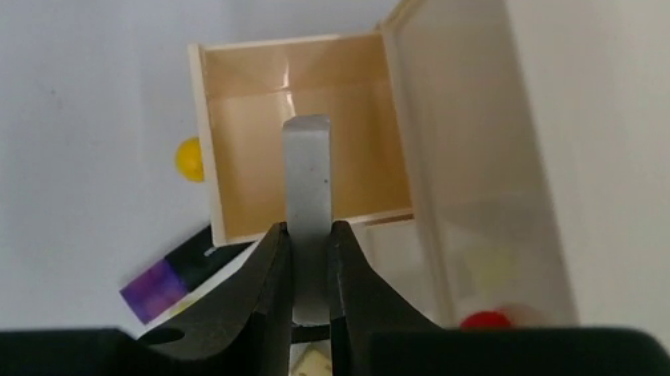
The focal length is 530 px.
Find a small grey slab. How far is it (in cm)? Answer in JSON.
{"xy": [307, 169], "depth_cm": 13.0}
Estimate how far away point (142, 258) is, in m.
0.321
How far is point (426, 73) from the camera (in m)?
0.174
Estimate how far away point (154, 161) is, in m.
0.331
